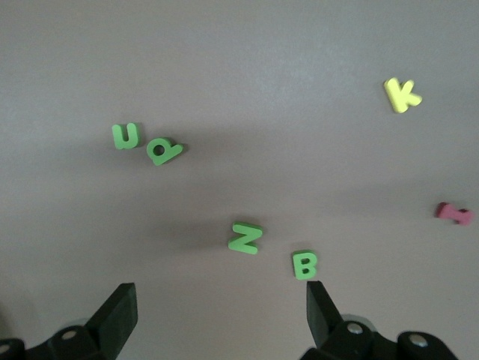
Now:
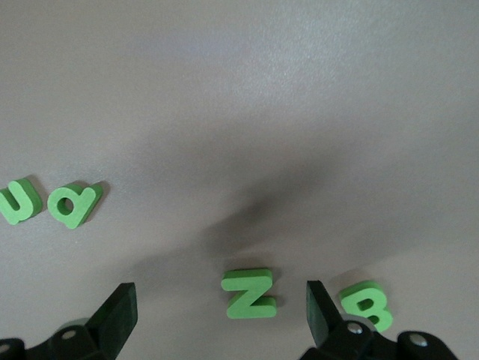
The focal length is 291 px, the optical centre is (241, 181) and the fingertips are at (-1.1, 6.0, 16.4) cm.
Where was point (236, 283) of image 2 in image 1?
[241, 228]
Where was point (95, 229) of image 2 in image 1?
[170, 169]
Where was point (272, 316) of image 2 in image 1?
[254, 254]
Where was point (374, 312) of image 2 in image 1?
[308, 266]
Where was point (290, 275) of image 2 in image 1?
[271, 234]
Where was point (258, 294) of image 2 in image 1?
[251, 238]
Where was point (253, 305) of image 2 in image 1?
[245, 244]
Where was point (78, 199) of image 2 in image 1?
[169, 149]
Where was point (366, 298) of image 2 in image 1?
[306, 257]
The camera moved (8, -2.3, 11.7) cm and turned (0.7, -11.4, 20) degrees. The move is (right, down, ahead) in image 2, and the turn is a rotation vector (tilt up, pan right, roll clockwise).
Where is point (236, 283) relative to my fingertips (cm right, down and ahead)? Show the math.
Match in image 1: (241, 228)
Lens distortion: small
Corrected for the turn = (241, 228) rotated by (-0.7, 11.4, -20) degrees = (316, 220)
Disparity in x = 316 - 236 = 80 px
Pixels from centre = 316 - 241 = 75 px
Depth = (focal length · move right - pixels from centre · move ahead) / disparity = (291 · 8 - 75 · 11.7) / 80 = (2328 - 877.5) / 80 = 1450.5 / 80 = 18.1 cm
Right of the camera = (x - centre x) · depth / focal length = (236 - 241) · 18.1 / 291 = -0.3 cm
Down from the camera = (y - centre y) · depth / focal length = (283 - 181) · 18.1 / 291 = 6.3 cm
Offset = (right, down, depth) - fingertips = (-0.3, 6.3, 18.1) - (-1.1, 6.0, 16.4) = (0.8, 0.3, 1.7) cm
Is that point where the fingertips would close? no
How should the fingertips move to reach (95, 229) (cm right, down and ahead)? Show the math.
Match in image 1: (170, 169)
Lens distortion: small
Corrected for the turn = (170, 169) rotated by (-0.7, 11.4, -20) degrees = (229, 187)
Disparity in x = 229 - 95 = 134 px
Pixels from centre = 229 - 241 = -12 px
Depth = (focal length · move right - pixels from centre · move ahead) / disparity = (291 · 8 - (-12) · 11.7) / 134 = (2328 - (-140.4)) / 134 = 2468.4 / 134 = 18.4 cm
Right of the camera = (x - centre x) · depth / focal length = (95 - 241) · 18.4 / 291 = -9.2 cm
Down from the camera = (y - centre y) · depth / focal length = (229 - 181) · 18.4 / 291 = 3.0 cm
Offset = (right, down, depth) - fingertips = (-9.2, 3.0, 18.4) - (-1.1, 6.0, 16.4) = (-8.1, -3.0, 2.0) cm
Is that point where the fingertips would close? no
